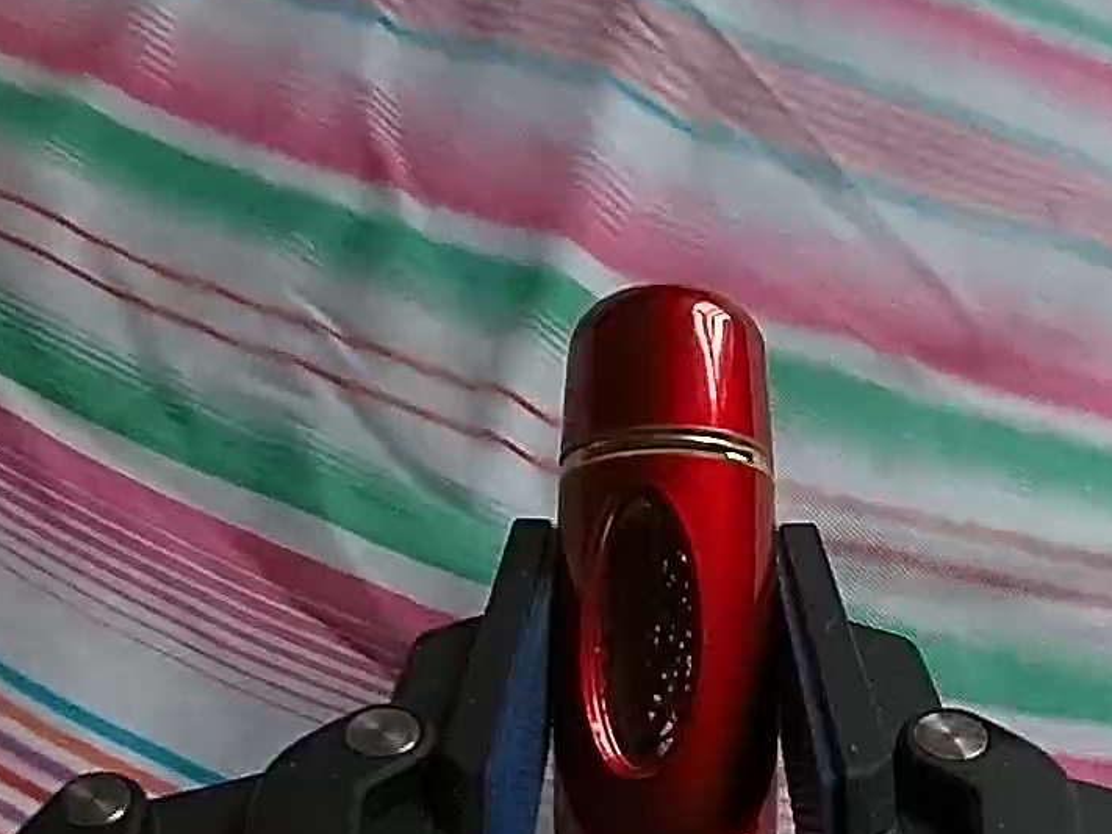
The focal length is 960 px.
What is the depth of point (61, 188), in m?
0.174
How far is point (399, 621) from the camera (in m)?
0.147
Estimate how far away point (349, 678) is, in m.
0.141
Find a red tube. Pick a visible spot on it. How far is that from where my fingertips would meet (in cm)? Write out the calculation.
Where the fingertips would meet: pixel (668, 559), depth ≈ 12.9 cm
Red tube: pixel (662, 611), depth ≈ 10.0 cm
Ahead = object depth - fingertip depth = 10.0 - 12.9 = -2.9 cm
Right of the fingertips ≈ -0.1 cm
Down from the fingertips ≈ -0.2 cm
Distance = √(ahead² + right² + down²) = √((-2.9)² + (-0.1)² + (-0.2)²) = 2.9 cm
